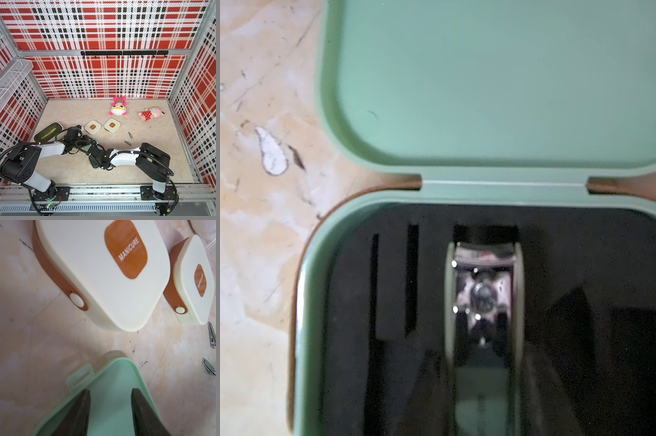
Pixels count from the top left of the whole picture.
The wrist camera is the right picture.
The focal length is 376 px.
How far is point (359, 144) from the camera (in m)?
0.12
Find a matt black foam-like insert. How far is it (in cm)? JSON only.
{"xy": [626, 255], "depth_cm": 9.9}
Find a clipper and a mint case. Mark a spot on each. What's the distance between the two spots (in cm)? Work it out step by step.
Clipper: pixel (484, 296), depth ≈ 9.1 cm
Mint case: pixel (514, 29), depth ≈ 11.2 cm
Offset across the image ≈ 6.8 cm
Depth offset = 11.2 − 9.1 = 2.1 cm
Total distance = √(offset across the image² + depth offset²) = √(6.8² + 2.1²) = 7.1 cm
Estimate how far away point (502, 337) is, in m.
0.09
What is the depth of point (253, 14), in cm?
12.9
